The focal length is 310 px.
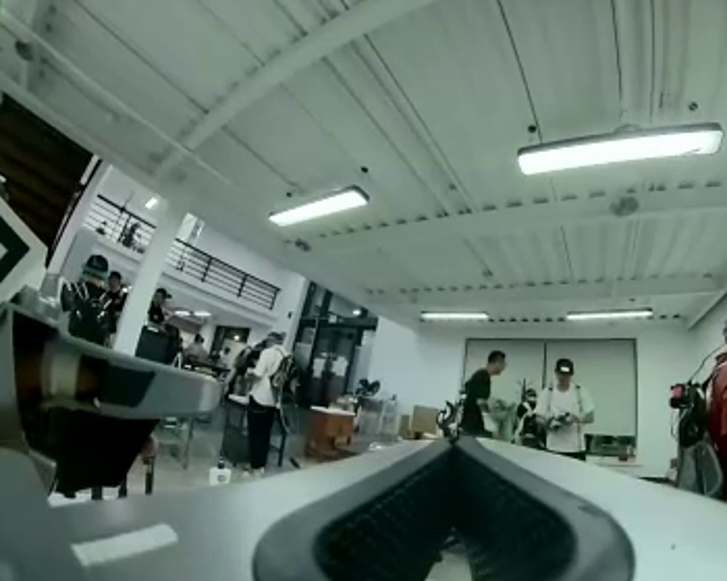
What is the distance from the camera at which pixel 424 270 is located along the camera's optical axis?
4332 mm

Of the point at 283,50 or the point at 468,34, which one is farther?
the point at 283,50

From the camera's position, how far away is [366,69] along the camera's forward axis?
168.7cm

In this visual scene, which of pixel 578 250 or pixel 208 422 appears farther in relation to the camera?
pixel 208 422

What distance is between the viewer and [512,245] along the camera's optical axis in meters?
3.118

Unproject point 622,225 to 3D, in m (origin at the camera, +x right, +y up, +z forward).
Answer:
(2.313, 0.619, 2.198)

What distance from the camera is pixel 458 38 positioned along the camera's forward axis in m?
1.324

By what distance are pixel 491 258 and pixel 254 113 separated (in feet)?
9.259

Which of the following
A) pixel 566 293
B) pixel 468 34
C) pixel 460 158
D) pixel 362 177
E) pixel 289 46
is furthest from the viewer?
pixel 566 293

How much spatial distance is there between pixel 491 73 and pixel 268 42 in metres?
1.335

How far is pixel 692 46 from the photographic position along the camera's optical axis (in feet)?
2.451

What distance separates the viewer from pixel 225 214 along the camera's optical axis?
153.01 inches

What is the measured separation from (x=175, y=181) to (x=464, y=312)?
13.736 feet

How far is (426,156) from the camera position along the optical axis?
2.246 metres

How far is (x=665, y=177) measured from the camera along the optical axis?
1.526 metres

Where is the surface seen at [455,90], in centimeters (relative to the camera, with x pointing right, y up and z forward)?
(49.0, 120.6, 163.2)

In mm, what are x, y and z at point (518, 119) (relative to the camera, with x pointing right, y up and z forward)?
(914, 1097, 1657)

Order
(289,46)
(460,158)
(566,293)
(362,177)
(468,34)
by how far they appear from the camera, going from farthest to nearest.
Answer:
(566,293) → (362,177) → (460,158) → (289,46) → (468,34)

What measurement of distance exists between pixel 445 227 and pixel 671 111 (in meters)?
2.078

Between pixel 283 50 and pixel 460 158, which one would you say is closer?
pixel 283 50

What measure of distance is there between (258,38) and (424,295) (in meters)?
4.154

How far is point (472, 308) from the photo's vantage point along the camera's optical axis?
4589mm

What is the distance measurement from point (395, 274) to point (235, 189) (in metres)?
2.446
